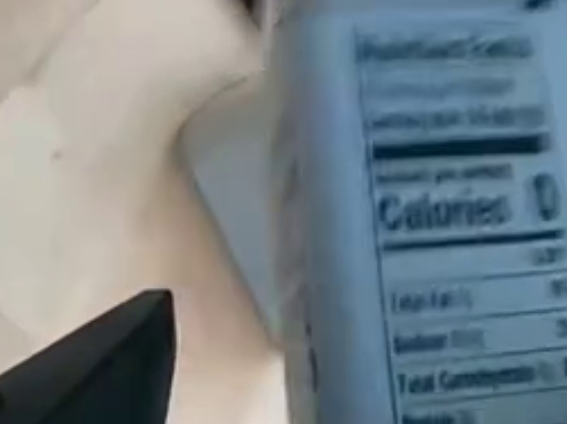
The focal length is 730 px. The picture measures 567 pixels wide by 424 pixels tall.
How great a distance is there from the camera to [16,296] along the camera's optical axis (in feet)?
1.10

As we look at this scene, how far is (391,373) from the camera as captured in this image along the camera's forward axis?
81 millimetres

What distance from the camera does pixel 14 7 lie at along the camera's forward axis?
36.1cm

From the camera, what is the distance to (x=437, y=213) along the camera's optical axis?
8.5 centimetres

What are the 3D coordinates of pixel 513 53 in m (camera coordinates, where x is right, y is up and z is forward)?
(0.029, 0.020, 0.090)

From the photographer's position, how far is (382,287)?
83 mm

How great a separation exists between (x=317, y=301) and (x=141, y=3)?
0.40m

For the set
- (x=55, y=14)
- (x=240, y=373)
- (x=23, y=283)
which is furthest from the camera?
(x=240, y=373)

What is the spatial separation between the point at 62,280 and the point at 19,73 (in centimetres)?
10.3

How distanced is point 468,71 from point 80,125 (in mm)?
323

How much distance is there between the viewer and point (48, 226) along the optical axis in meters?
0.36

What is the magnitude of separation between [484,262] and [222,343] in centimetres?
37.8

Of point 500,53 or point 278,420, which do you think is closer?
point 500,53

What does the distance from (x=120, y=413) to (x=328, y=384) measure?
0.077 ft

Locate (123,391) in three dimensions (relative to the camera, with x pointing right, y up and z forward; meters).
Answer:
(-0.018, -0.020, 0.083)

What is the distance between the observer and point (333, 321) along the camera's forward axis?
0.08 meters

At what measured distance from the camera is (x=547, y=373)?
0.271 feet

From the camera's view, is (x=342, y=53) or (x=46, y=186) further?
(x=46, y=186)

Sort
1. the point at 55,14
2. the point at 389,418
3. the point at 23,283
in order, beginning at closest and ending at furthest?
the point at 389,418 → the point at 23,283 → the point at 55,14

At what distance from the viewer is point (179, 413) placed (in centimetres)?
41.0

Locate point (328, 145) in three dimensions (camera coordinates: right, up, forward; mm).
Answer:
(5, 8, 86)

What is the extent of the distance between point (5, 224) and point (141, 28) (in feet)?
0.53
